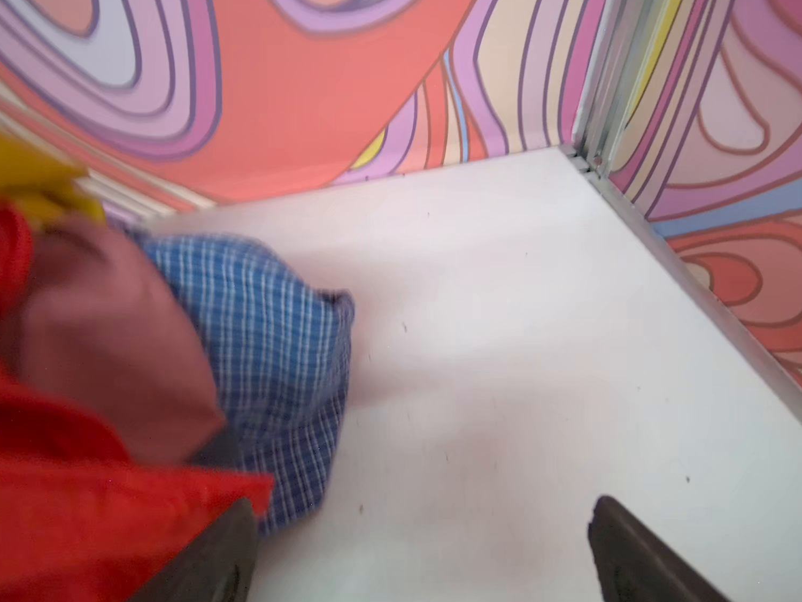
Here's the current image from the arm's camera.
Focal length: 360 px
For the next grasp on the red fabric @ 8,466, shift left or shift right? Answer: left
